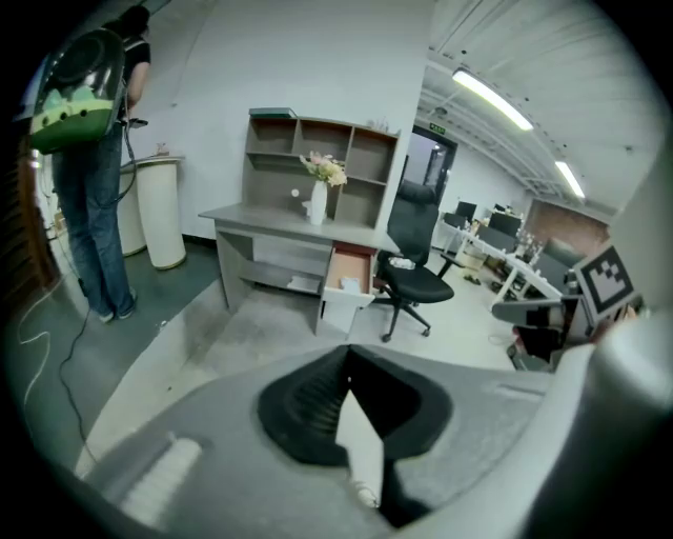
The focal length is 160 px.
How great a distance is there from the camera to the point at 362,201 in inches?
39.48

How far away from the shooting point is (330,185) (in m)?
0.965

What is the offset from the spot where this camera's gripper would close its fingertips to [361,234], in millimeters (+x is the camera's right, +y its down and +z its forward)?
(92, -224, 683)

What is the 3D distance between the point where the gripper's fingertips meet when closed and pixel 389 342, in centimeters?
115.4

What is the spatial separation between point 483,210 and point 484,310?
296.1cm

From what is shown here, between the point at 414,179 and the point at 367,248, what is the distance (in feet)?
12.457

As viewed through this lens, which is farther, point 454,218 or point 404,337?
point 454,218

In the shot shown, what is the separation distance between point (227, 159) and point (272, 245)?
74.6 cm

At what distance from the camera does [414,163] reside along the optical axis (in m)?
3.248

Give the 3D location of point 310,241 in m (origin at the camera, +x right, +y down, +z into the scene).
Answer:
(-0.143, -0.122, 0.721)

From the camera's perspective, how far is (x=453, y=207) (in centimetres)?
319.1

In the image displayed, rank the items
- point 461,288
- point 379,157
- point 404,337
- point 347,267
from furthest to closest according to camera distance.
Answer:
point 461,288, point 404,337, point 379,157, point 347,267

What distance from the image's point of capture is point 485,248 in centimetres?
193.9

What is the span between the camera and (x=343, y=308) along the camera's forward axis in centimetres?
94.3

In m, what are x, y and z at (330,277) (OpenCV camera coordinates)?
(-0.048, 0.043, 0.702)

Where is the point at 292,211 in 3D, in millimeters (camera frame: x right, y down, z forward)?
(-325, -380, 1002)

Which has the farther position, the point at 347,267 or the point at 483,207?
the point at 483,207

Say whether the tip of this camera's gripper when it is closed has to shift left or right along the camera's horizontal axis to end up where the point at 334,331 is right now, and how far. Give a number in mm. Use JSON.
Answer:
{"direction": "left", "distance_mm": 52}

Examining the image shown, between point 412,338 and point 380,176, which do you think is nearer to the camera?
point 380,176

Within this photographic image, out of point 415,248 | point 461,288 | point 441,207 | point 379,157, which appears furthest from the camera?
point 441,207

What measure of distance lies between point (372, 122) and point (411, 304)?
1584mm

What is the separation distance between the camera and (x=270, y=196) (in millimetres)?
1006

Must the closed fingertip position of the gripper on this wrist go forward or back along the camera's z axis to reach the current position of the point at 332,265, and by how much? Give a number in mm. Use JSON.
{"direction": "forward", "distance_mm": 646}

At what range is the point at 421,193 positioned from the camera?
1222 millimetres

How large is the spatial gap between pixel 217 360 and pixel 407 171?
453.7 centimetres

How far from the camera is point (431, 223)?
1298 mm

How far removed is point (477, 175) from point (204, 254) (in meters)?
5.174
